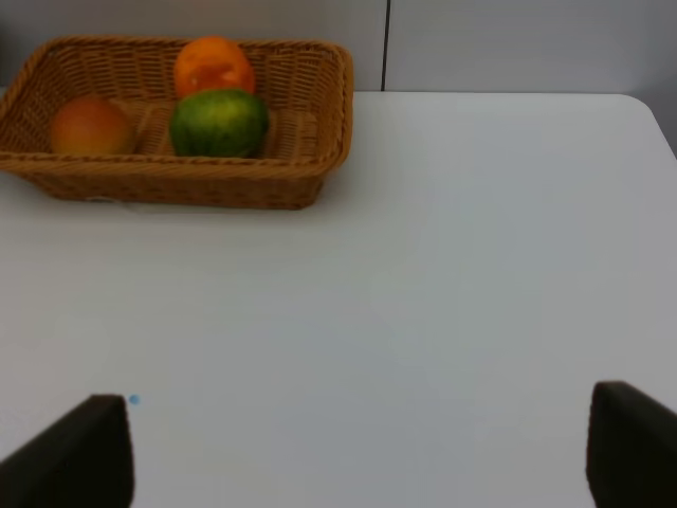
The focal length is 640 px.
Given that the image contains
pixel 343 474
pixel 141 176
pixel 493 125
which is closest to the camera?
pixel 343 474

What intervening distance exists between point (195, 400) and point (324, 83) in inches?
12.75

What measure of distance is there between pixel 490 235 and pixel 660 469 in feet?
1.42

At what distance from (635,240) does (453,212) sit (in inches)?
5.66

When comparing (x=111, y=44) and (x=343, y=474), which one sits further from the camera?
(x=111, y=44)

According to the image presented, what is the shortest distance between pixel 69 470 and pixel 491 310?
40.1 cm

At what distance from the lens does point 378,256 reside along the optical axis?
1.653 feet

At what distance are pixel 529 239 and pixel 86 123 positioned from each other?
37.2cm

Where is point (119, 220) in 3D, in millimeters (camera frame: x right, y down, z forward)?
(-183, -32, 533)

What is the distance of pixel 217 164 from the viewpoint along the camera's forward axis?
19.06 inches

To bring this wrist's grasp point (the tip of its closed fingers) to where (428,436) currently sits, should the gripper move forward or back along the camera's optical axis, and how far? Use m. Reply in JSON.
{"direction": "forward", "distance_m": 0.282}

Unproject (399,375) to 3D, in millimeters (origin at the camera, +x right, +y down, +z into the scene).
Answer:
(41, 78, 432)

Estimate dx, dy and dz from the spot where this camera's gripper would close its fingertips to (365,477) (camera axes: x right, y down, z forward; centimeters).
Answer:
(1.1, 10.0, 26.5)

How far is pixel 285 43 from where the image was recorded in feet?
1.94

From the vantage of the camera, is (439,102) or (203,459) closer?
(203,459)

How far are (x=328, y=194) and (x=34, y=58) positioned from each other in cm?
29.0

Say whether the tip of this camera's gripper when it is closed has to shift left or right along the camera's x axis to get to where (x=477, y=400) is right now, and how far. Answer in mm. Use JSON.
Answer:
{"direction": "right", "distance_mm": 86}

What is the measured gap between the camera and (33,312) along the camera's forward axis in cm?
47.0

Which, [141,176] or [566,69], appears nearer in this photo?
[141,176]

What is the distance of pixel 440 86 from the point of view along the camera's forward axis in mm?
652

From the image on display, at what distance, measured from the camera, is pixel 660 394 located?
0.42m

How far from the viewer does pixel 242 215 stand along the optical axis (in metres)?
0.54

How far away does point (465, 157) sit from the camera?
583mm

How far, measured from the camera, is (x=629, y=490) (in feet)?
0.34

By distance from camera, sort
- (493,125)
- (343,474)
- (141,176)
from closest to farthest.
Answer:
(343,474)
(141,176)
(493,125)

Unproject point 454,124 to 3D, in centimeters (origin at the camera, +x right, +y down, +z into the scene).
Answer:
(11.1, -13.0, 61.6)

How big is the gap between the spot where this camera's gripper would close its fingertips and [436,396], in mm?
313
